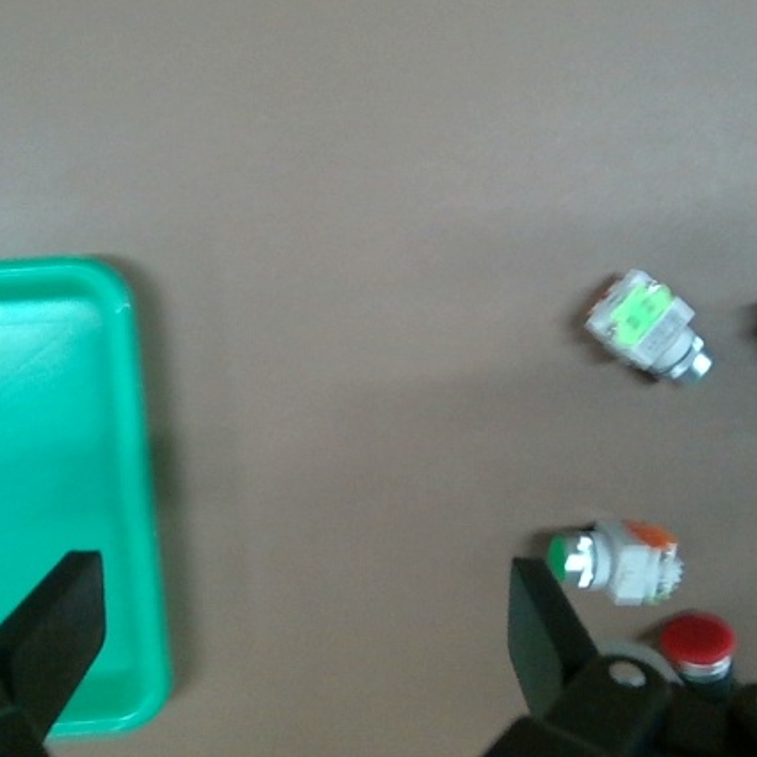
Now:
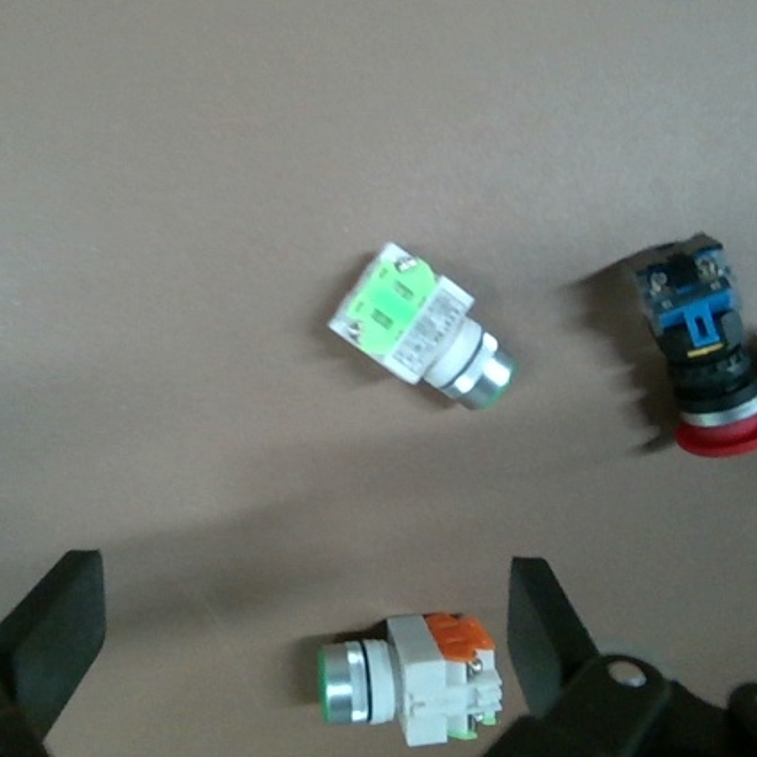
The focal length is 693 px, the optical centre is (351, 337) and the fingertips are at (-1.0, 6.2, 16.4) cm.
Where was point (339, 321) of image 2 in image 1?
[600, 320]
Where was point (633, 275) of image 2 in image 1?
out of view
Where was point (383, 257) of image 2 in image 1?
[636, 280]
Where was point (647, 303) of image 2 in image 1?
out of view
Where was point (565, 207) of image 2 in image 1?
[752, 252]
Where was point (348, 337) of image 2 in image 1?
[605, 332]
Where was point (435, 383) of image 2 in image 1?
[660, 369]
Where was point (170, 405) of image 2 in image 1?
[471, 367]
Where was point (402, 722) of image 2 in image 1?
[613, 584]
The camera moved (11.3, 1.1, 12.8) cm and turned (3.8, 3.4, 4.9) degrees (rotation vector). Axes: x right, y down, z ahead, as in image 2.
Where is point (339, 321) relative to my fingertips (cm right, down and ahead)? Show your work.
Same point in image 1: (600, 320)
Lens distortion: small
Without the rotation = (600, 320) rotated by (-3.8, -3.4, -4.9) degrees = (554, 347)
Parallax in x = 554 − 339 = 215 px
Pixels from centre = 554 − 351 = 203 px
Depth = (focal length × move right − pixels from centre × move ahead) / parallax = (693 × 11.3 − 203 × 12.8) / 215 = (7830.9 − 2598.4) / 215 = 5232.5 / 215 = 24.3 cm
Right of the camera = (x − centre x) × depth / focal length = (339 − 351) × 24.3 / 693 = -0.4 cm
Down from the camera = (y − centre y) × depth / focal length = (321 − 337) × 24.3 / 693 = -0.6 cm
From the fingertips = (right, down, depth) − fingertips = (-0.4, -0.6, 24.3) − (-1.0, 6.2, 16.4) = (0.6, -6.8, 7.9) cm
If I closed now, would that point be between the fingertips? no
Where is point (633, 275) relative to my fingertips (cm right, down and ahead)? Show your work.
Same point in image 1: out of view, so can't triangulate
Estimated depth ≈ 25.3 cm
Right of the camera = (x − centre x) × depth / focal length = (633 − 351) × 25.3 / 693 = 10.3 cm
Down from the camera = (y − centre y) × depth / focal length = (275 − 337) × 25.3 / 693 = -2.3 cm
From the fingertips = (right, down, depth) − fingertips = (10.3, -2.3, 25.3) − (-1.0, 6.2, 16.4) = (11.3, -8.5, 8.9) cm
If I closed now, would that point be between the fingertips? no
